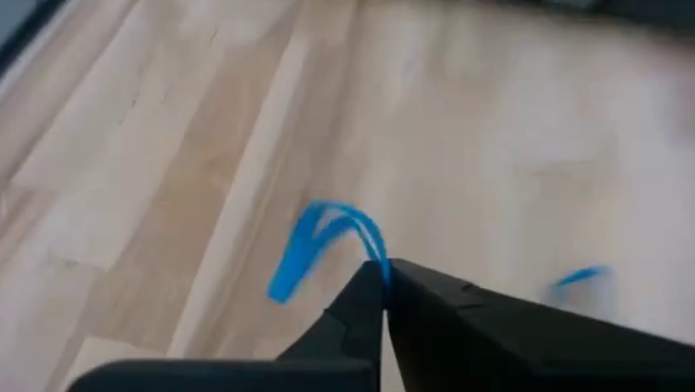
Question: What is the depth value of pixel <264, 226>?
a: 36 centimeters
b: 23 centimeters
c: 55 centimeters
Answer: b: 23 centimeters

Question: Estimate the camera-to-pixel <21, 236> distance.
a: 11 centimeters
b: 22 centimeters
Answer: b: 22 centimeters

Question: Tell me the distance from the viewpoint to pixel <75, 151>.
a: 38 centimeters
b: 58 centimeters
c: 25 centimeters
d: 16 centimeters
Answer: c: 25 centimeters

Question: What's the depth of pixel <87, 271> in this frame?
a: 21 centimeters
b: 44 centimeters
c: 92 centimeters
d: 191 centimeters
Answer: a: 21 centimeters

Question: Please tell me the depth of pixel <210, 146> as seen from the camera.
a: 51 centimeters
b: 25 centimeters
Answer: b: 25 centimeters

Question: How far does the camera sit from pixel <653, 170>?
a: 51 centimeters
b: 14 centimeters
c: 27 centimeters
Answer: c: 27 centimeters

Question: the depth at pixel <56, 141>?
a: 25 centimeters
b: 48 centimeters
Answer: a: 25 centimeters

